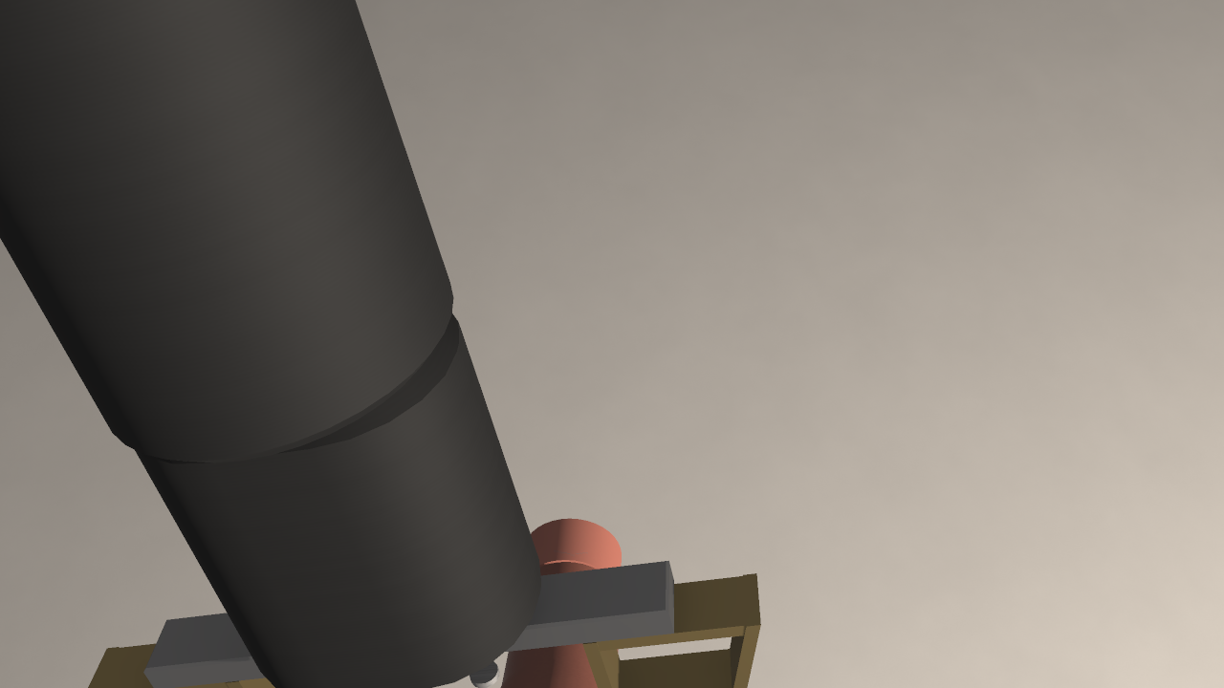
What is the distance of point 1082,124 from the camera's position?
898 mm

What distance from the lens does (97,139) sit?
135 mm

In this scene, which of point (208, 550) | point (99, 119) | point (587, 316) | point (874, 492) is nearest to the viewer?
point (99, 119)

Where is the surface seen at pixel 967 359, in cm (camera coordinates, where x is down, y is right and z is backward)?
(1.0, 23.2, -79.1)

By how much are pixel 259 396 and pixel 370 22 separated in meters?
0.849

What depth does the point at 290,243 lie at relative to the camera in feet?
0.487

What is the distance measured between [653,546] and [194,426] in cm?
57.9

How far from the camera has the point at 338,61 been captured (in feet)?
0.490

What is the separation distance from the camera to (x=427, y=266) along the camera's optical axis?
0.171 m

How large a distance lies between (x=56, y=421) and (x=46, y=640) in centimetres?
14.4

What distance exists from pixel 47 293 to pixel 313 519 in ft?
0.160

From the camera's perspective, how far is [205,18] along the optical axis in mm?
133

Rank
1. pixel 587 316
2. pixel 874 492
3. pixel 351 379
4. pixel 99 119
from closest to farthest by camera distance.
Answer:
1. pixel 99 119
2. pixel 351 379
3. pixel 874 492
4. pixel 587 316

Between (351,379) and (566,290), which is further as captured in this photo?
(566,290)

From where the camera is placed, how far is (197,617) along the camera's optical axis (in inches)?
8.99

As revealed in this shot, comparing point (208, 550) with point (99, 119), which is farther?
point (208, 550)

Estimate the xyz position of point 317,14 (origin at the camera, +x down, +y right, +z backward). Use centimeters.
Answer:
(-3.9, -3.5, -14.5)

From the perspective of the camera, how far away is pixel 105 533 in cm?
72.4

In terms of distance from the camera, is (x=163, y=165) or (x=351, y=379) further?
(x=351, y=379)

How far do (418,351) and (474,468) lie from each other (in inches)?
1.02

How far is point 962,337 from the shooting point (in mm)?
800

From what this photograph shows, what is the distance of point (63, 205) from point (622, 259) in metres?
0.697

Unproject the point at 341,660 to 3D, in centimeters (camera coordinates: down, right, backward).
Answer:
(5.1, -4.4, -19.5)
